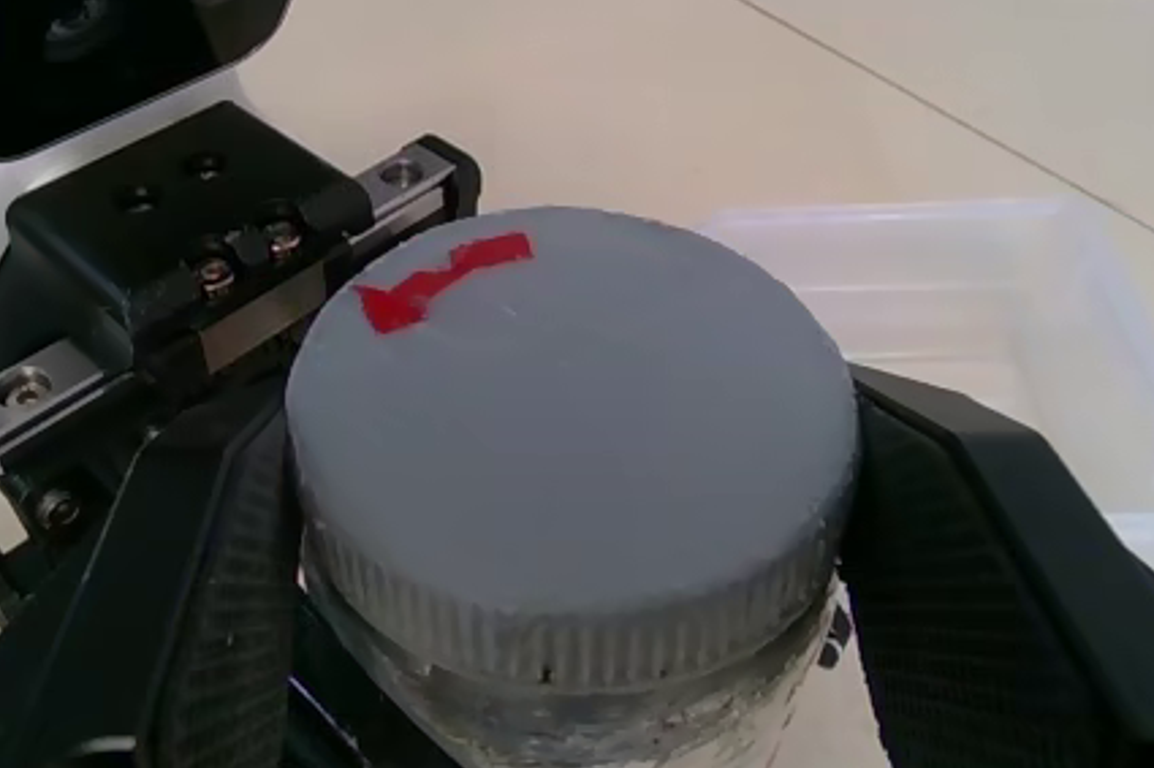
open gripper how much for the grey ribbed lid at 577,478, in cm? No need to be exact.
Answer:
4 cm.
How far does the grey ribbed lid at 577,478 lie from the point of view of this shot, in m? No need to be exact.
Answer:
0.08 m.
